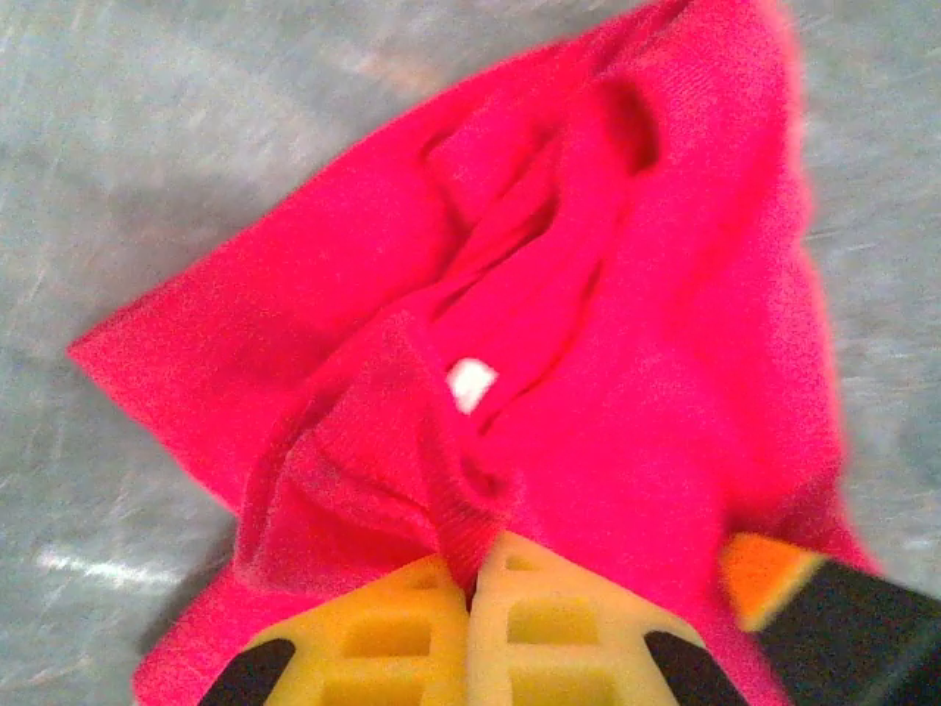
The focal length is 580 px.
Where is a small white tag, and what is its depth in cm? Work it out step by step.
Pixel: (471, 383)
Opposite edges: (455, 399), (482, 362)
Span in the image = √((482 − 455)² + (399 − 362)²) = 46 px
True span ≈ 1.4 cm
Depth = focal length × true span ÷ span in the image = 580 × 1.4 ÷ 46 = 17.7 cm
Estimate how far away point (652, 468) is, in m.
0.207
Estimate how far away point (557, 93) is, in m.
0.170
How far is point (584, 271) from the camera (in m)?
0.182
